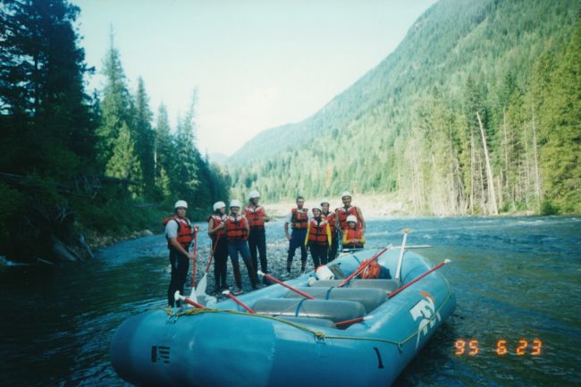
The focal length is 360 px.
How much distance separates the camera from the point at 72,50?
64.6 feet

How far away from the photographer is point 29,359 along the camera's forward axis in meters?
5.09

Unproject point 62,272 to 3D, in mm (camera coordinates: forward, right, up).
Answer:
(12578, -7892, -2718)

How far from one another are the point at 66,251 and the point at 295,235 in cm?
1088

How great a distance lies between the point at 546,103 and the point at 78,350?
117 feet

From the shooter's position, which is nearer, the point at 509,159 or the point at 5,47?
the point at 5,47

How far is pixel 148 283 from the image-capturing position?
10.1 meters

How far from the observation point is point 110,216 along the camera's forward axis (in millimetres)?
23172

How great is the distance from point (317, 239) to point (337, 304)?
17.6 feet

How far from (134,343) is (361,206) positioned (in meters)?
73.9

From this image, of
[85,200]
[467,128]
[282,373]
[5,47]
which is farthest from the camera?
[467,128]

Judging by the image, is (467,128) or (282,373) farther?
(467,128)

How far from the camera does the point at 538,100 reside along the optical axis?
32.8 m

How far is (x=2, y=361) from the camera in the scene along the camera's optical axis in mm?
5043

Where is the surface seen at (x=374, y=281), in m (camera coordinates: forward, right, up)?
(6.09, 1.40, -1.48)

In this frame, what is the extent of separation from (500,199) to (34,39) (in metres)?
40.8

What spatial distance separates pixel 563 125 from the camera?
27203 mm

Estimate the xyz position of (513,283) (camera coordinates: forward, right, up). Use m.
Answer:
(8.66, 5.31, -2.15)

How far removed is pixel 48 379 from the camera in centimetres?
447

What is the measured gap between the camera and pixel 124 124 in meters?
36.1

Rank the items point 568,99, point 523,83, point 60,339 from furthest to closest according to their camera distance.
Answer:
point 523,83, point 568,99, point 60,339

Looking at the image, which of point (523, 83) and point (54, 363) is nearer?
point (54, 363)

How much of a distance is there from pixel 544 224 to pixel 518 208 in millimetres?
14738
